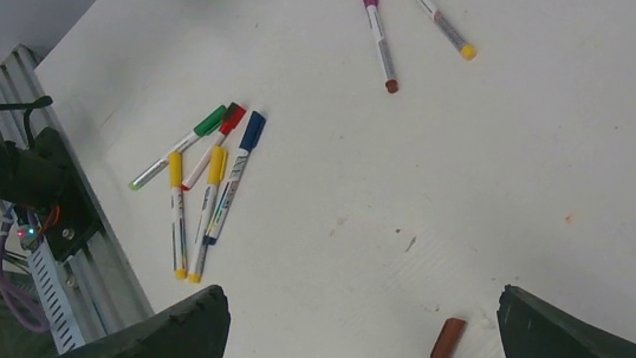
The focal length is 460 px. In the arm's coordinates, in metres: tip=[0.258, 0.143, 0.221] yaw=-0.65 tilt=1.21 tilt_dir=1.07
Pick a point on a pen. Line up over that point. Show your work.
Pen: at (452, 332)
Where the gripper would land: (473, 345)
Gap right in the picture ≈ -0.013 m
Gap up in the picture ≈ 0.009 m
Picture right, in the arm's axes = (cos(yaw), sin(yaw)) = (cos(-0.65), sin(-0.65)) = (0.796, -0.605)
Picture up, in the arm's axes = (-sin(yaw), cos(yaw)) = (0.605, 0.796)
Move = gap right · picture right + gap up · picture up = -0.013 · (0.796, -0.605) + 0.009 · (0.605, 0.796) = (-0.005, 0.015) m
New position = tip + move = (0.258, 0.143) + (-0.005, 0.015) = (0.253, 0.158) m
Length of the move = √((-0.005)² + 0.015²) = 0.016 m
Lined up already (within 0.02 m)? 0.016 < 0.02, so yes
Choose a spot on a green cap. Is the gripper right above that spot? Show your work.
Green cap: at (213, 121)
Where the gripper would land: (473, 345)
Gap right in the picture ≈ -0.253 m
Gap up in the picture ≈ 0.236 m
Picture right, in the arm's axes = (cos(yaw), sin(yaw)) = (cos(-0.65), sin(-0.65)) = (0.796, -0.605)
Picture up, in the arm's axes = (-sin(yaw), cos(yaw)) = (0.605, 0.796)
Move = gap right · picture right + gap up · picture up = -0.253 · (0.796, -0.605) + 0.236 · (0.605, 0.796) = (-0.059, 0.341) m
New position = tip + move = (0.258, 0.143) + (-0.059, 0.341) = (0.199, 0.484) m
Length of the move = √((-0.059)² + 0.341²) = 0.346 m
Lined up (within 0.02 m)? 0.346 ≥ 0.02, so no
